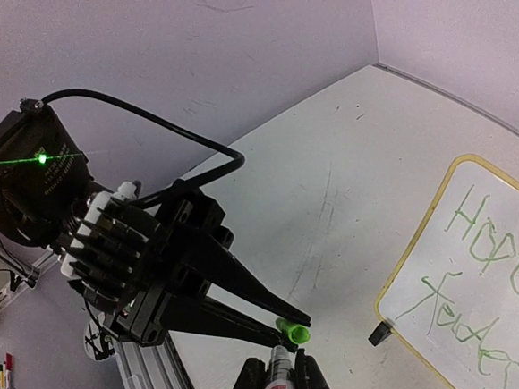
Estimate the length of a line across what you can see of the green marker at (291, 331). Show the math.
Real size ≈ 1.9 cm
Edge pixels: (276, 326), (309, 338)
Size in pixels = sqrt((309 - 276)^2 + (338 - 326)^2) = 35 px
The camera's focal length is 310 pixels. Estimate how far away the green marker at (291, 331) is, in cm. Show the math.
Distance from the camera = focal length * real size / size in pixels = 310 * 1.9 / 35 = 16.8 cm
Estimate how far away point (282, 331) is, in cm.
16.0
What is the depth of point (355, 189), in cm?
49.4
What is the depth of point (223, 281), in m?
0.159
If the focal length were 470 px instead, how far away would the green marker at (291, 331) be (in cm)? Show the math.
Distance from the camera = focal length * real size / size in pixels = 470 * 1.9 / 35 = 25.5 cm
